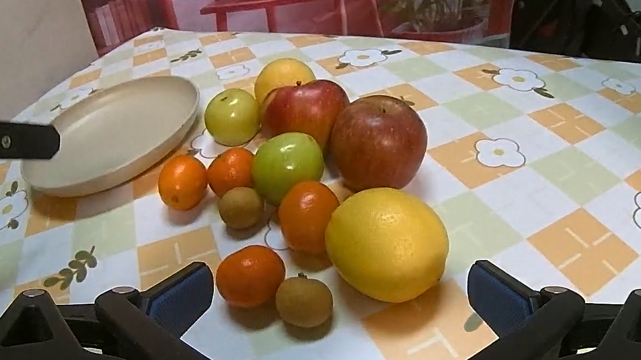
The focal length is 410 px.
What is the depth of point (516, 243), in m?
0.23
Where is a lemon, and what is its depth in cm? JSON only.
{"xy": [387, 244], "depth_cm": 18.2}
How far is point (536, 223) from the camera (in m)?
0.24
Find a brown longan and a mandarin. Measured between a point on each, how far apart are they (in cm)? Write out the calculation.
Brown longan: pixel (304, 302), depth: about 18.8 cm
Mandarin: pixel (250, 275), depth: about 19.6 cm
Gap in the image plane: about 2.9 cm
Depth gap = 19.6 - 18.8 = 0.8 cm
Straight-line distance = sqrt(gap in the image plane^2 + depth gap^2) = sqrt(2.9^2 + 0.8^2) = 3.0 cm
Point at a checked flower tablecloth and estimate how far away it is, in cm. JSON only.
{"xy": [581, 180], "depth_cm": 26.3}
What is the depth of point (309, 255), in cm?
23.9
